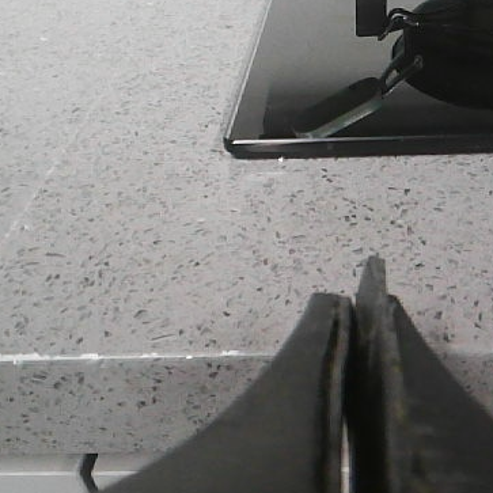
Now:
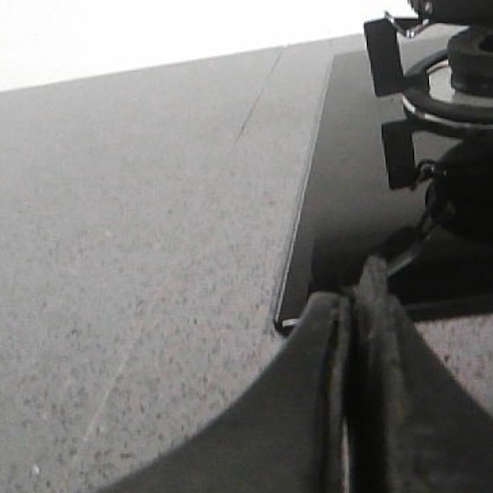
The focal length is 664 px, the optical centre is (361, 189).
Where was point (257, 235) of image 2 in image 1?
[211, 56]
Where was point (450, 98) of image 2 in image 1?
out of view
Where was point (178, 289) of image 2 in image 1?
[119, 101]
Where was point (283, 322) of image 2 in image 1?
[234, 141]
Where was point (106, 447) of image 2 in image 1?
[31, 245]
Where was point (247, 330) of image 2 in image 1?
[194, 147]
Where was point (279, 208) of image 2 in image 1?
[236, 32]
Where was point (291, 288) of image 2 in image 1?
[245, 110]
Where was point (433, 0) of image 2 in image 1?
out of view
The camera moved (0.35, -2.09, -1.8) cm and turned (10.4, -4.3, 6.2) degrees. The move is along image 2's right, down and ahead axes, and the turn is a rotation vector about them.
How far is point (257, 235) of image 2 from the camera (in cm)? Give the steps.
Match in image 1: (211, 56)
Lens distortion: small
Corrected for the turn = (211, 56) rotated by (-10.4, 4.3, -6.2) degrees = (258, 193)
Parallax in y = 193 - 235 = -42 px
Pixels from centre = 193 - 189 = 4 px
Depth = (focal length * move down - pixels from centre * move ahead) / parallax = (664 * (-2.09) - 4 * (-1.8)) / (-42) = (-1387.76 - (-7.2)) / (-42) = -1380.56 / (-42) = 32.9 cm
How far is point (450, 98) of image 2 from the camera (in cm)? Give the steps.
Match in image 1: out of view, so can't triangulate
Estimated depth ≈ 43.1 cm
